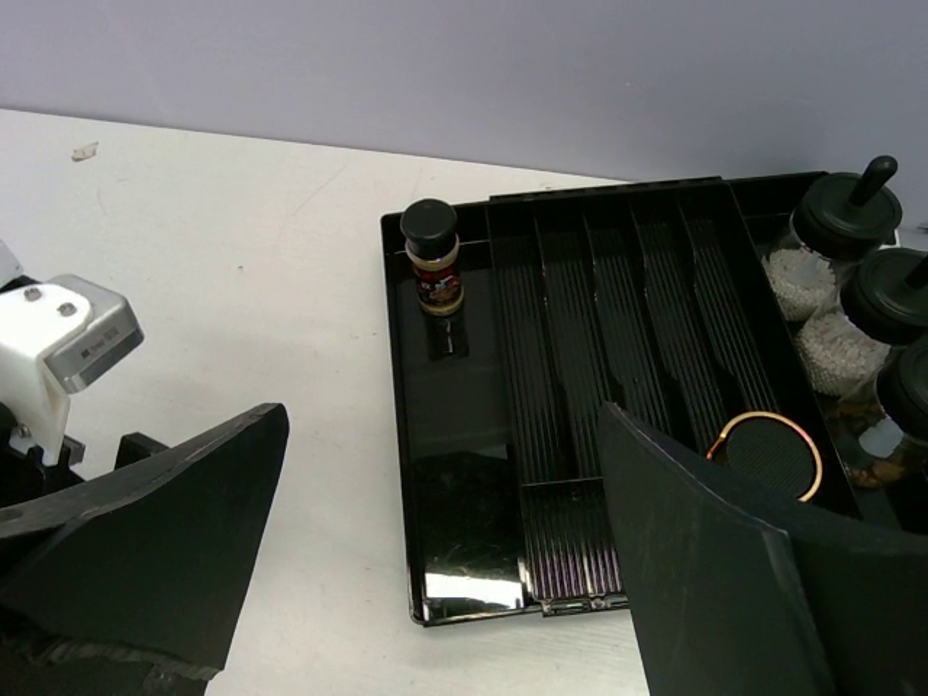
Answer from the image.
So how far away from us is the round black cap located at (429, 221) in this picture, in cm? Approx. 40.8 centimeters
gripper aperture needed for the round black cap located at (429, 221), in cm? Approx. 3.8 centimeters
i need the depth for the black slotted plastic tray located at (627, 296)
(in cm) Approx. 47.7 centimeters
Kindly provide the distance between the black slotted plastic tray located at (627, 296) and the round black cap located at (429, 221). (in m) Approx. 0.182 meters
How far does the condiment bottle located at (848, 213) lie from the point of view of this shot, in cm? Approx. 38.6 centimeters
